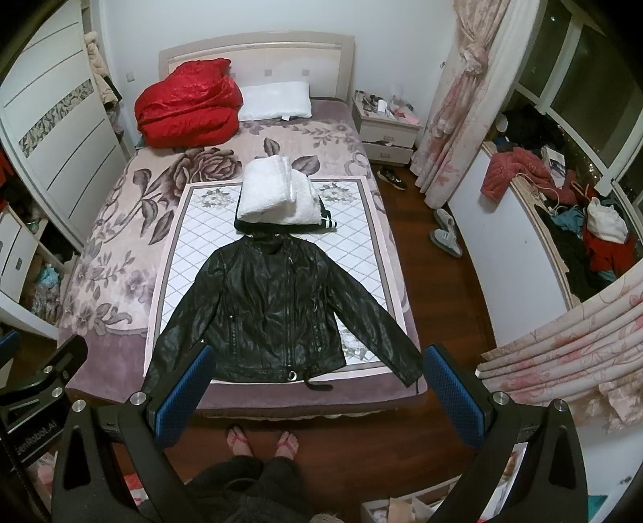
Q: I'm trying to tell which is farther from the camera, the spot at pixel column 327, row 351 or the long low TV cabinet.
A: not found
Q: Can the camera see the nightstand right now?
A: yes
